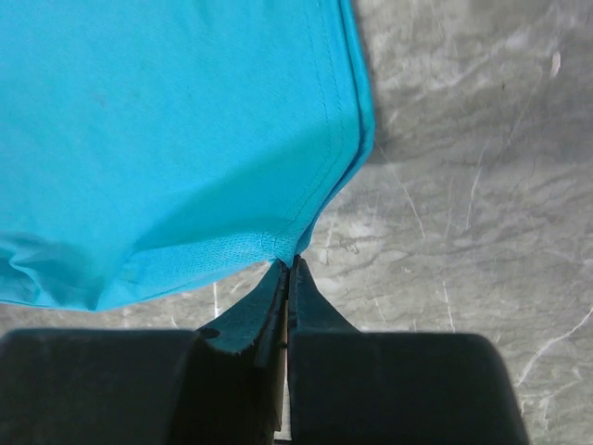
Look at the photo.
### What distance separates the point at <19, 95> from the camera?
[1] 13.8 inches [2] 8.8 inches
[2]

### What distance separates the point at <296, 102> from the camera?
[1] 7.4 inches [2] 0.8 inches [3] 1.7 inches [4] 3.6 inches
[1]

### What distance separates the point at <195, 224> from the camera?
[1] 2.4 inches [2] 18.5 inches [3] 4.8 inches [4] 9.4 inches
[4]

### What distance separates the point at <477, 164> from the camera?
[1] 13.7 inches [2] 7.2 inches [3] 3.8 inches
[2]

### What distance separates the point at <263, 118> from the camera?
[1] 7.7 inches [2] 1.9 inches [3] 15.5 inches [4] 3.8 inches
[1]

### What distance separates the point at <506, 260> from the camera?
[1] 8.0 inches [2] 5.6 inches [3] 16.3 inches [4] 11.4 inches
[1]

